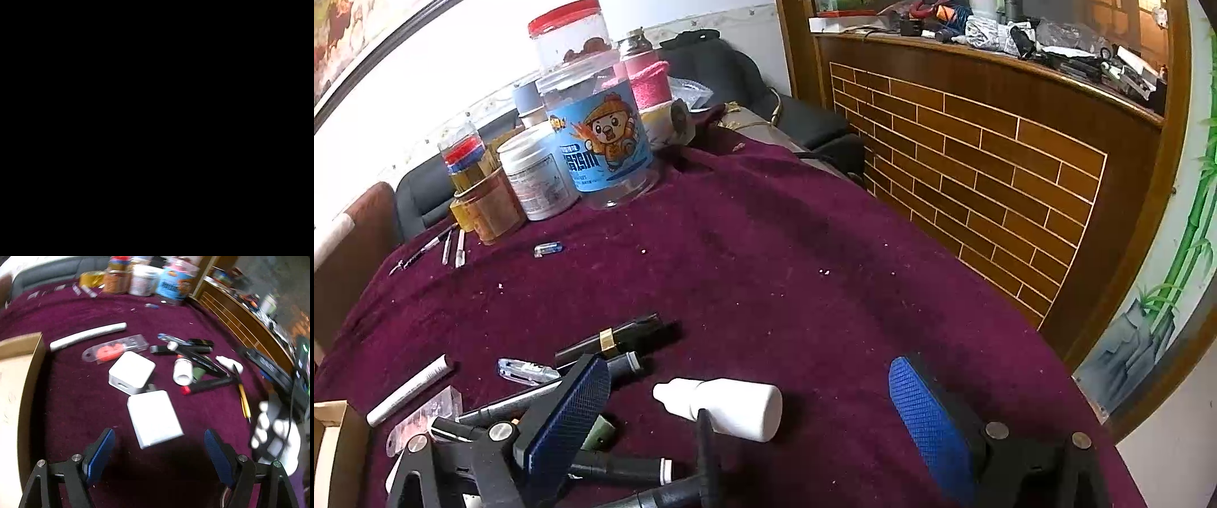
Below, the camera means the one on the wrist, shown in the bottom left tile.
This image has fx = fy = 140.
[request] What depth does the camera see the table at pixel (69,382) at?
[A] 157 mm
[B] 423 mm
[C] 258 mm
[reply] [A]
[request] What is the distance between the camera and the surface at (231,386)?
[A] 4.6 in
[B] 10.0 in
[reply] [B]
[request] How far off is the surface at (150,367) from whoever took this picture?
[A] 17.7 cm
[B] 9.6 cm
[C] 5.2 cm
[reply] [A]
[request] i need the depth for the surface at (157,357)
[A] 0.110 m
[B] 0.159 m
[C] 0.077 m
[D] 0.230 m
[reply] [D]
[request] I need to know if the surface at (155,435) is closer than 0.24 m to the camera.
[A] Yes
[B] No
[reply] [A]
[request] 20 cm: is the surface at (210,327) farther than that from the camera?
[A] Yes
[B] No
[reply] [A]
